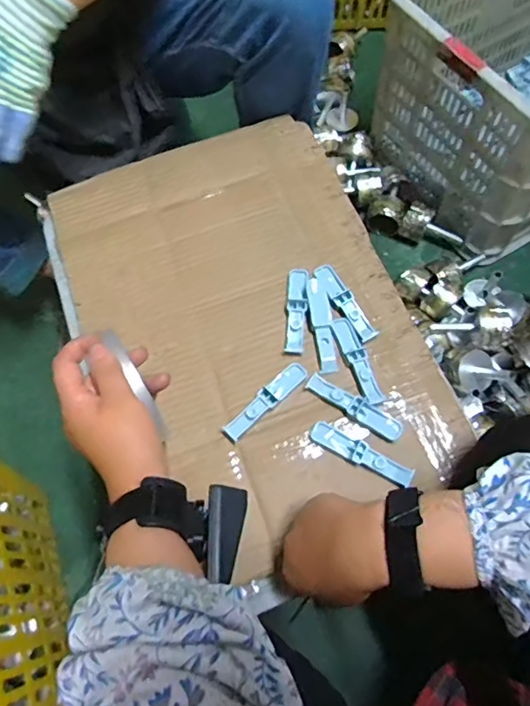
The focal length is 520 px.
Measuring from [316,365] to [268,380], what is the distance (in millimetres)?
52

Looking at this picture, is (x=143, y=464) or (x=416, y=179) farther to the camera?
(x=416, y=179)

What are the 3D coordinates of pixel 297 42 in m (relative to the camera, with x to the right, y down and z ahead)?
(0.035, -0.336, 0.565)

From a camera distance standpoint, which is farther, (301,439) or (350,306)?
(350,306)

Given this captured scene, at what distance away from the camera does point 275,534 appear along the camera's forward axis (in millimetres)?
474

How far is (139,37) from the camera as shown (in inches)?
27.27

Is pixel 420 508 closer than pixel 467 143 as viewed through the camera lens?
Yes

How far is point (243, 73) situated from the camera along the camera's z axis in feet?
2.041

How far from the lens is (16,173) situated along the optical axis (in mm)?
759

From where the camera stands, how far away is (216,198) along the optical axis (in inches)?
24.62

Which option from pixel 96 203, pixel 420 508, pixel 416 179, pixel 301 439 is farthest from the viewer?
pixel 416 179

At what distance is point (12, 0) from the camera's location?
1.604ft

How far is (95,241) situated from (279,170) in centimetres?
23.6

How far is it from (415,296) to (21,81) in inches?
24.29

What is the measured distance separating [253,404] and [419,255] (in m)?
0.577

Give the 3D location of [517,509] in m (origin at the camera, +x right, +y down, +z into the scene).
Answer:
(0.161, 0.100, 0.333)

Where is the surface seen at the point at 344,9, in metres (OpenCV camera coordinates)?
(0.175, -0.753, 1.144)

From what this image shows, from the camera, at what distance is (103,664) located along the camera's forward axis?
280 mm

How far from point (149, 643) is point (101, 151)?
27.59 inches

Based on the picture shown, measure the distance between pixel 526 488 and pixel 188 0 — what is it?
625 mm

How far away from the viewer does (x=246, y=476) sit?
1.624 feet

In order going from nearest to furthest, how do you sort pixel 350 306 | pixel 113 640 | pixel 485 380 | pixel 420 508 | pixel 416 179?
pixel 113 640 < pixel 420 508 < pixel 350 306 < pixel 485 380 < pixel 416 179

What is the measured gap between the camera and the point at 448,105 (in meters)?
0.795
